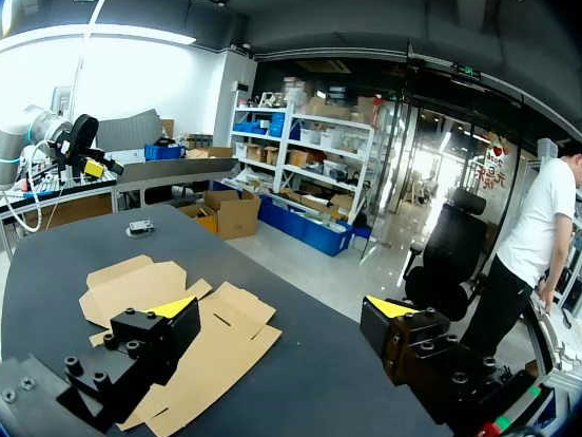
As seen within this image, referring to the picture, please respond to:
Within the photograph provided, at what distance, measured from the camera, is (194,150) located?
8.125 feet

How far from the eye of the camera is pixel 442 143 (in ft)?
11.13

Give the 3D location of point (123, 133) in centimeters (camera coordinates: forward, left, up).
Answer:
(219.0, 221.3, 115.8)

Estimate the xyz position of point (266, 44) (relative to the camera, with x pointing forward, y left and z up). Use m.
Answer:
(2.845, 0.377, 2.879)

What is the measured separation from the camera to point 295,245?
7.641ft

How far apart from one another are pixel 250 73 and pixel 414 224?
418.6 cm

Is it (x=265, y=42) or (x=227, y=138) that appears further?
(x=227, y=138)

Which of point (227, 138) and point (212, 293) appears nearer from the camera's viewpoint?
point (212, 293)

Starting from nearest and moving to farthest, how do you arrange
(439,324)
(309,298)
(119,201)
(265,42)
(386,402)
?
(439,324) → (386,402) → (309,298) → (119,201) → (265,42)

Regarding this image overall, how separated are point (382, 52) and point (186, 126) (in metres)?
3.14

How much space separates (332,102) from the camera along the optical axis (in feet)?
7.90

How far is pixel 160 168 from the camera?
5.535ft

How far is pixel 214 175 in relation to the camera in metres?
2.36

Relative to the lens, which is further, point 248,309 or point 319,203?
point 319,203

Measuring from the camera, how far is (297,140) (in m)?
2.81

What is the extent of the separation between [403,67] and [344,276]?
10.504ft

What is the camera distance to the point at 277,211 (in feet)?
8.49

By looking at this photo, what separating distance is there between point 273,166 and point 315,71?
230.4 centimetres

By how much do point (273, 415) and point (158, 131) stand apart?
341.0 cm

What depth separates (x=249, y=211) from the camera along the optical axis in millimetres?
2203

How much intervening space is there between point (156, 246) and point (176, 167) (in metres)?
1.56

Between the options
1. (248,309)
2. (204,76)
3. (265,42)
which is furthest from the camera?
(204,76)

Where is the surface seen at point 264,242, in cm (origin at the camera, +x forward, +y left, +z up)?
(225.7, 27.5, -24.2)
